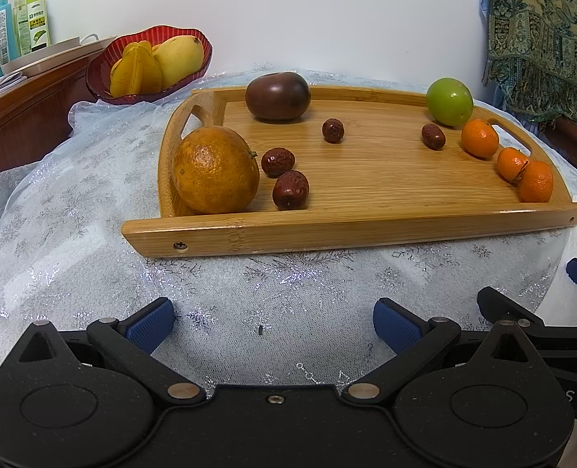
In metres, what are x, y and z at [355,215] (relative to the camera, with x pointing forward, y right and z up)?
(0.161, 0.036, 0.010)

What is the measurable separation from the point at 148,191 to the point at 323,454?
0.723 feet

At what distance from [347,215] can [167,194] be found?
0.334ft

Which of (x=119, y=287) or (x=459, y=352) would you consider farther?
(x=119, y=287)

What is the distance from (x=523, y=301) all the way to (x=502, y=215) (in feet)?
0.199

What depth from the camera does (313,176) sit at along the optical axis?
22.1 cm

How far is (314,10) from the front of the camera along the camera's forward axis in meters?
0.550

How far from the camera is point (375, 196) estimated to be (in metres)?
0.205

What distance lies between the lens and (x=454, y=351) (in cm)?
8.1

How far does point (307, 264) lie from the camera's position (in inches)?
6.80

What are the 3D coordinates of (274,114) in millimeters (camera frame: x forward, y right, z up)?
(278, -13, 115)

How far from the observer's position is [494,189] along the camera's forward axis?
0.222 metres

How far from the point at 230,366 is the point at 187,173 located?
0.097 metres

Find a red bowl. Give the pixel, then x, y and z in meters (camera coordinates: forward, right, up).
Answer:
(150, 72), at (0.358, -0.194, 0.229)

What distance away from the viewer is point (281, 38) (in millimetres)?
593

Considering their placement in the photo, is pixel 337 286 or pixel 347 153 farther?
pixel 347 153

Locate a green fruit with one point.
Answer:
(449, 101)

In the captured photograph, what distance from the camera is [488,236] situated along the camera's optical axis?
192 mm

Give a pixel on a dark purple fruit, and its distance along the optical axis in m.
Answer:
(278, 96), 0.268 m

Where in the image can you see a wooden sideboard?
(1, 125)

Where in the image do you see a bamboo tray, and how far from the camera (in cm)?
(359, 224), 16.2 cm
